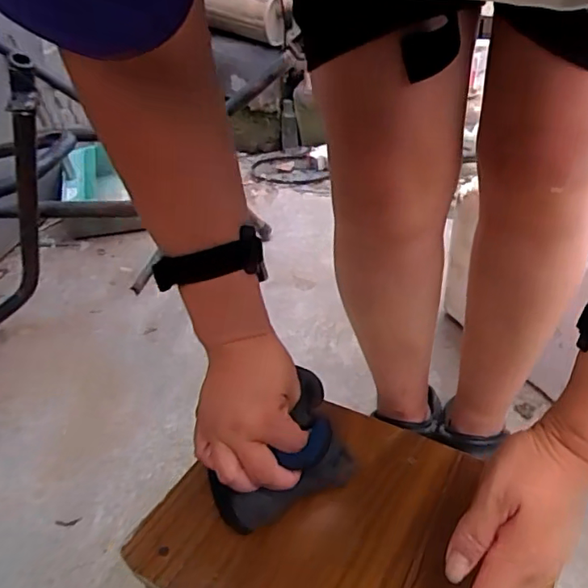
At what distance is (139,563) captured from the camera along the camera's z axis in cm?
39.8

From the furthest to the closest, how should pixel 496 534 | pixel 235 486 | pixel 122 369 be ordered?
pixel 122 369 > pixel 235 486 > pixel 496 534

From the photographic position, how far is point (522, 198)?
1.466ft

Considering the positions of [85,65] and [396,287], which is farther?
[396,287]

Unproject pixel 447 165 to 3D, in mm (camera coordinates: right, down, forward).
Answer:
(132, -108, 443)

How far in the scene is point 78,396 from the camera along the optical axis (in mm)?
929

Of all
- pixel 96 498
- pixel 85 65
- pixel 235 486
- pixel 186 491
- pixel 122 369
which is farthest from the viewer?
pixel 122 369

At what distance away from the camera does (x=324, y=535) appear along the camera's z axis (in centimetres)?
39.4

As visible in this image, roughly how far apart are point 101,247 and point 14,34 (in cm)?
41.1

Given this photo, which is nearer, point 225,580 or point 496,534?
point 496,534

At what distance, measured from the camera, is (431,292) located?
0.555 metres

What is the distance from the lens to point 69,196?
123.7cm

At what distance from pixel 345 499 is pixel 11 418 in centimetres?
70.2

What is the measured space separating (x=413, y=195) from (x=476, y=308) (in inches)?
7.85

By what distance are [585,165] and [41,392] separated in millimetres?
891

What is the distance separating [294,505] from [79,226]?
101.2 centimetres

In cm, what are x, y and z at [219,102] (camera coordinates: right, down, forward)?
(-4.7, -12.7, 37.3)

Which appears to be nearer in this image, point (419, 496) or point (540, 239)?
point (419, 496)

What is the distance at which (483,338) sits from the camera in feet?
1.898

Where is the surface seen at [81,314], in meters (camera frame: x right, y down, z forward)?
(-0.400, 0.044, 1.079)

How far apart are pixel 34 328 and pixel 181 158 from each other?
0.823 metres

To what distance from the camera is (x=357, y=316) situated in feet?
1.966

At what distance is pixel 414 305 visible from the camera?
0.557 meters
